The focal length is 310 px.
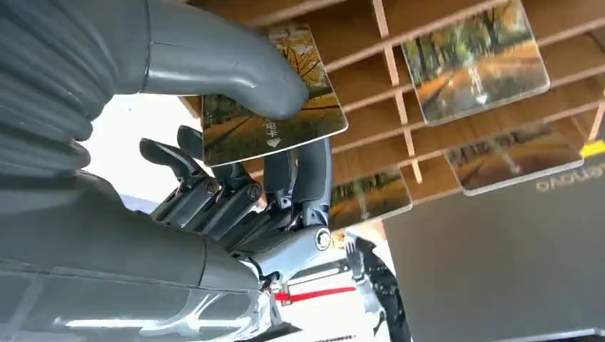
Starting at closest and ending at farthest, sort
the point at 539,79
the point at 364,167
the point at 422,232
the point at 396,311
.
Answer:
1. the point at 539,79
2. the point at 364,167
3. the point at 422,232
4. the point at 396,311

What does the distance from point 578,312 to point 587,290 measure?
0.061 feet

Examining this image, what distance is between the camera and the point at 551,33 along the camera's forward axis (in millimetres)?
138

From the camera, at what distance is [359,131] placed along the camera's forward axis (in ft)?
0.589

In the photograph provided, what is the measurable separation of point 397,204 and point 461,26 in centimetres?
9.4

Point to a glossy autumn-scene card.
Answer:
(275, 125)

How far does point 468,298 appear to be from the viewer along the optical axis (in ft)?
0.850

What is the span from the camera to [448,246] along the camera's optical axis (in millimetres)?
287

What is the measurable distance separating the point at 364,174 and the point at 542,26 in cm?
11.3

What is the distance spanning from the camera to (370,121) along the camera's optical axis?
17.9 cm

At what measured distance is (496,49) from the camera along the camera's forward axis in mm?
139

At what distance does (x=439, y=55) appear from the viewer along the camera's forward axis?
148 millimetres

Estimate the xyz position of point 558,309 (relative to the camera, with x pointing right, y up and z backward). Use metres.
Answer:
(0.193, -0.103, -0.231)

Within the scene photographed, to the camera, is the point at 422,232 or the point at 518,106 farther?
the point at 422,232

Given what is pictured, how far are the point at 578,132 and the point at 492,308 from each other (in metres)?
0.150

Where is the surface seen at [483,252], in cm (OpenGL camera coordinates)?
(16.1, -7.1, -27.3)

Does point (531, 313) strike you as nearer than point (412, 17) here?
No

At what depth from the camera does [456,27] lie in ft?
0.477
